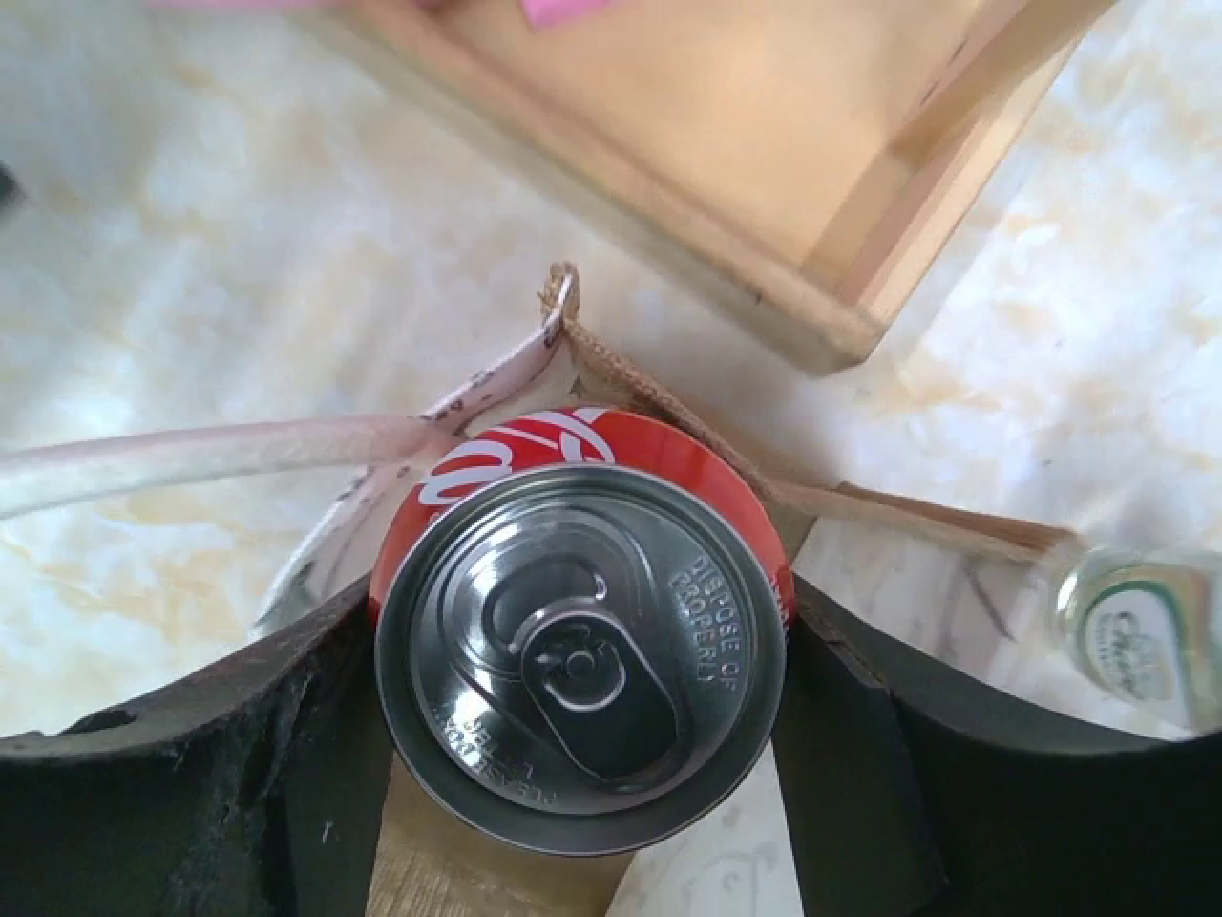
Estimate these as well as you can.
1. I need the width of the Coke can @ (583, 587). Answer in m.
0.054 m
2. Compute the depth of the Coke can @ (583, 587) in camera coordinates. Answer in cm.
9.9 cm
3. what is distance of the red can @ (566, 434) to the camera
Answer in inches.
4.2 in
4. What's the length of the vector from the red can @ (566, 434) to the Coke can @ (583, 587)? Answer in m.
0.022 m
